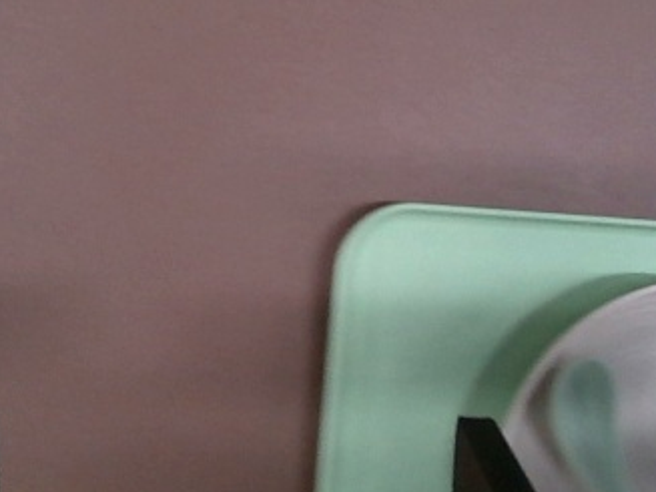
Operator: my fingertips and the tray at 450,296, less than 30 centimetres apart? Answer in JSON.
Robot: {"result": true}
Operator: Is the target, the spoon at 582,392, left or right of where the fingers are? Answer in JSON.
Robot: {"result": "right"}
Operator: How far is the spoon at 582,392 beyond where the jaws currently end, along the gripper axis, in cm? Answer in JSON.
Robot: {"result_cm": 20.8}
